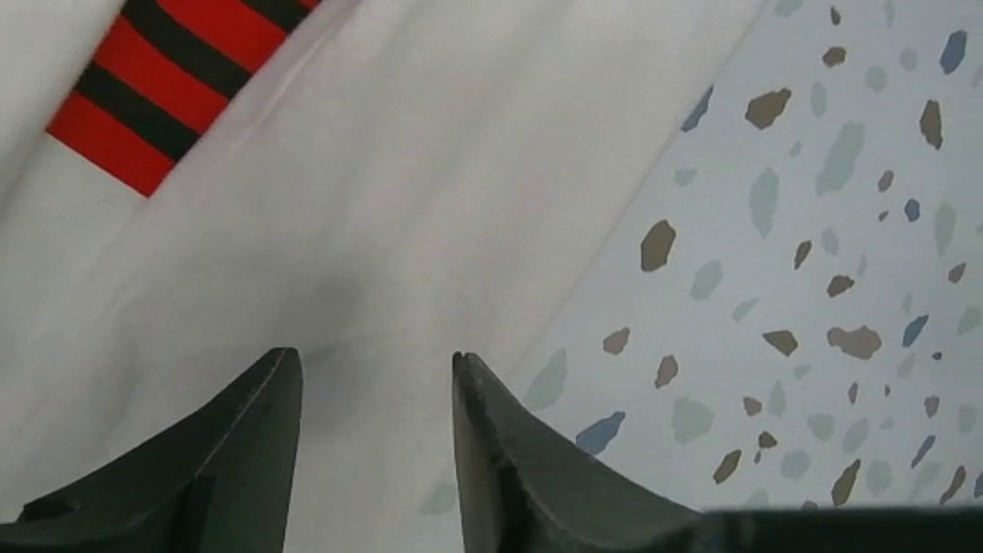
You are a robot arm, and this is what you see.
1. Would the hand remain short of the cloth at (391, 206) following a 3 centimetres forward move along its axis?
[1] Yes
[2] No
[1]
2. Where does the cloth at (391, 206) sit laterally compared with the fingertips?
0.3 centimetres to the right
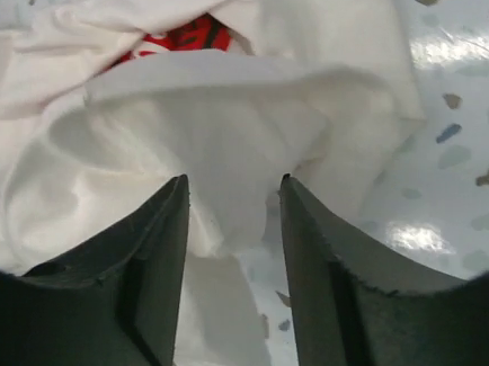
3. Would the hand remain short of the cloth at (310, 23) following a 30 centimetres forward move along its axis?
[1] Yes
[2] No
[2]
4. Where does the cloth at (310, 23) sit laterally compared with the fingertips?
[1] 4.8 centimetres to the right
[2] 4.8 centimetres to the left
[1]
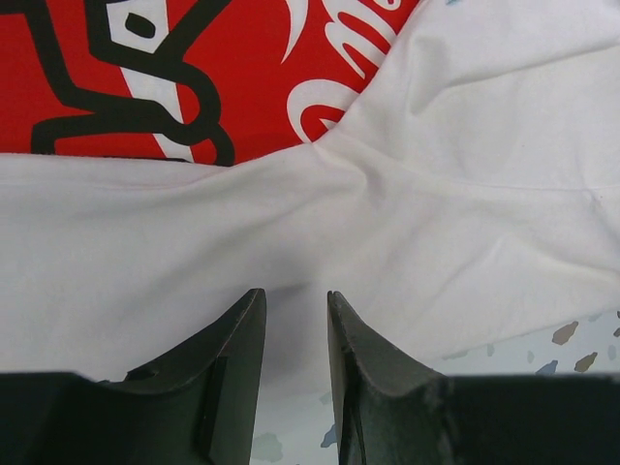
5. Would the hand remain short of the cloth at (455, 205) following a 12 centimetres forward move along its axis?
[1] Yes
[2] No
[2]
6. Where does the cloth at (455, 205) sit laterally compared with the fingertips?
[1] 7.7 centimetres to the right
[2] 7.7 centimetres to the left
[1]
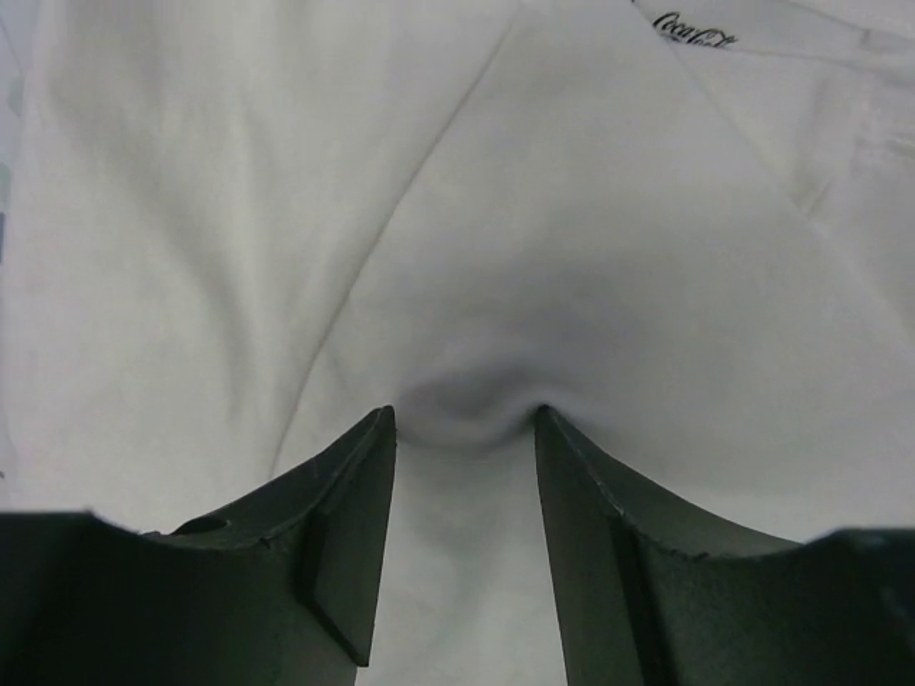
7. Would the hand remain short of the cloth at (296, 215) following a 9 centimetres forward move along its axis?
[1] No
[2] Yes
[1]
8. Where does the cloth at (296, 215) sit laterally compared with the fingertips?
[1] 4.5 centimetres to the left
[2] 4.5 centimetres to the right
[1]
